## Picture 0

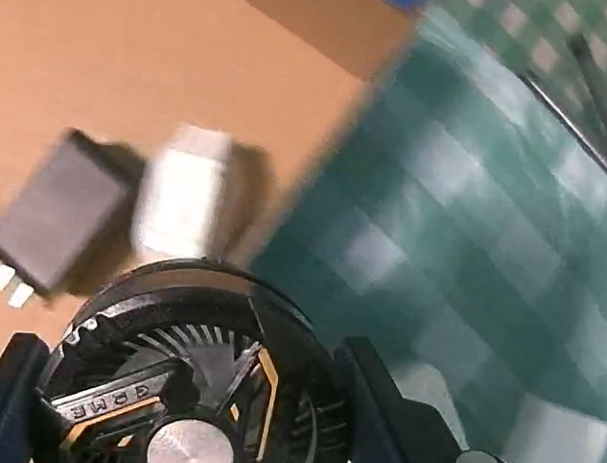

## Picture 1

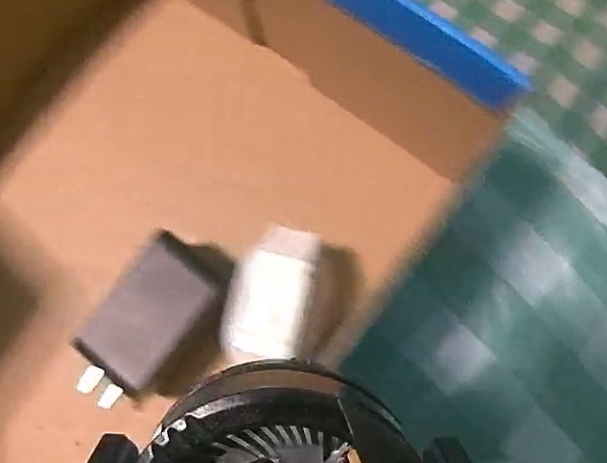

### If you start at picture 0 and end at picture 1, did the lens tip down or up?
up

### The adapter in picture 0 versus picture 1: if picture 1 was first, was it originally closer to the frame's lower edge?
yes

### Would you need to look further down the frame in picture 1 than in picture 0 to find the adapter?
yes

